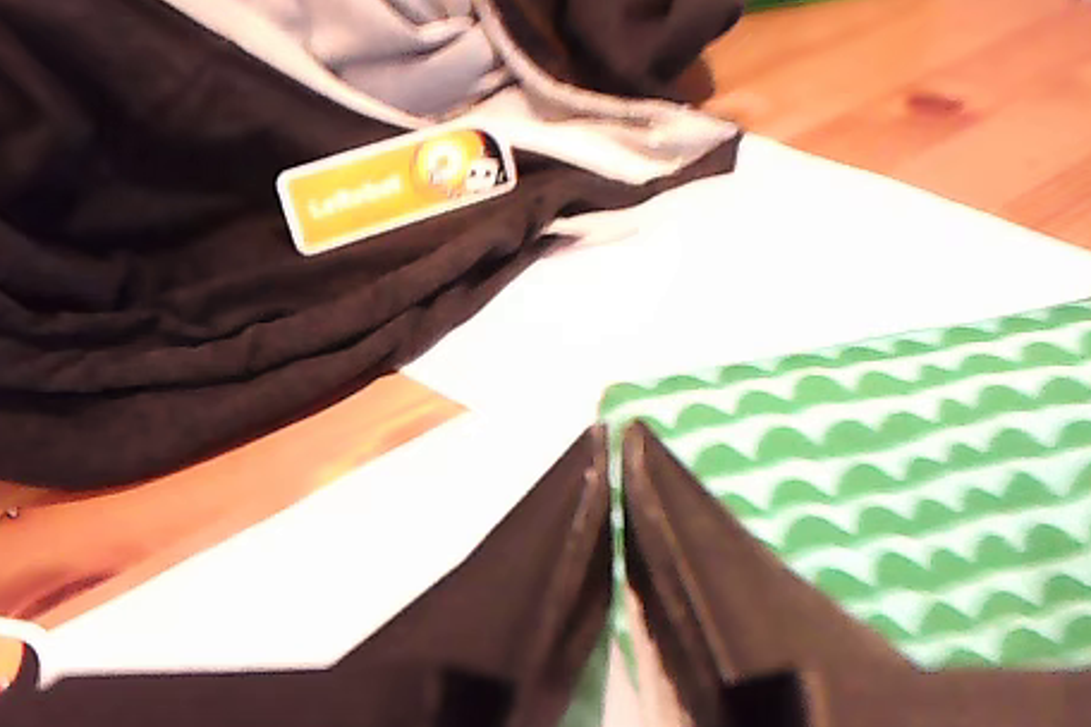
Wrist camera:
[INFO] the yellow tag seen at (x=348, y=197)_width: 3.7 cm.
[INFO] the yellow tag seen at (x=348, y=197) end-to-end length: 9.7 cm.
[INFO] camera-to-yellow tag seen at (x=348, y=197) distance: 45.6 cm.
